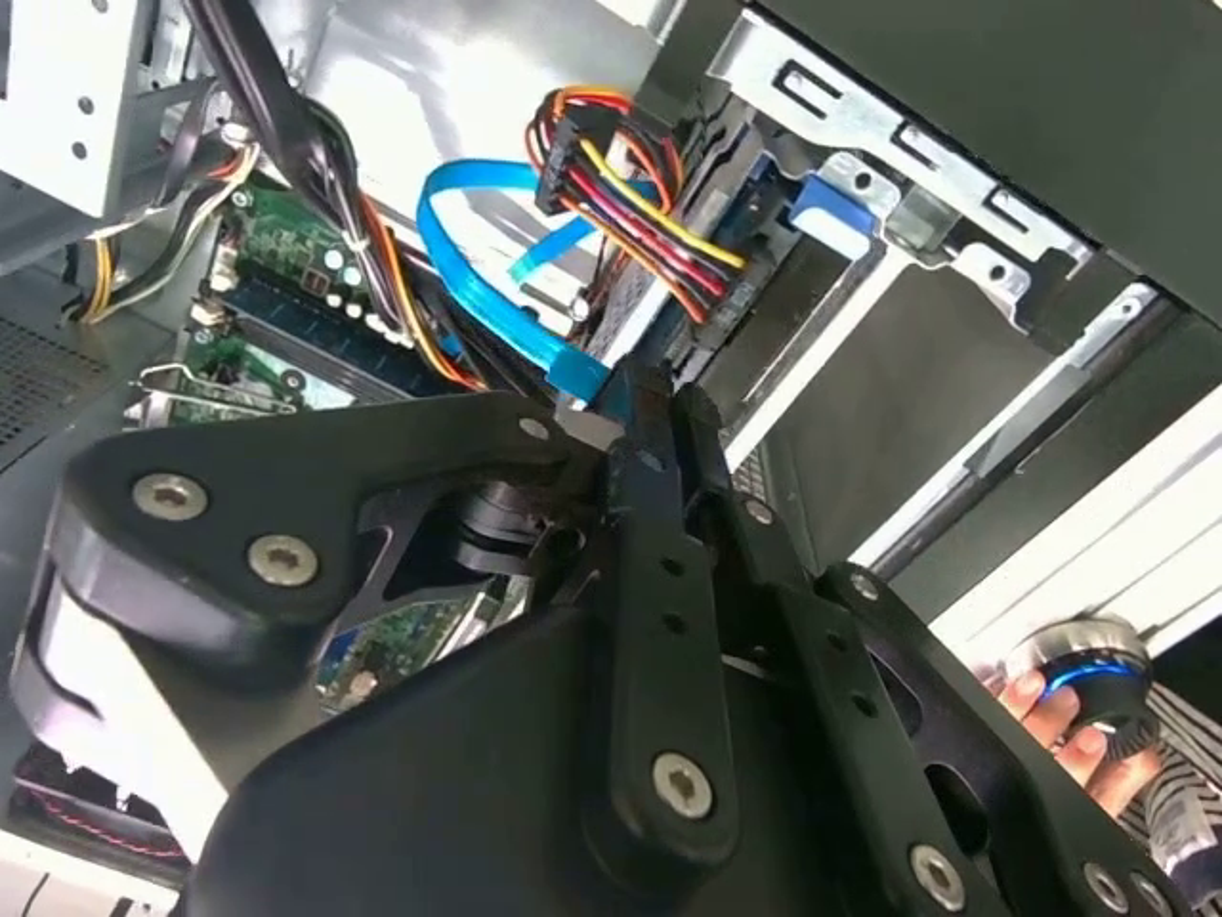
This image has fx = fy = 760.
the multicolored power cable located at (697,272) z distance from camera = 16.5 centimeters
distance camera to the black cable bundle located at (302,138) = 20.8 centimeters
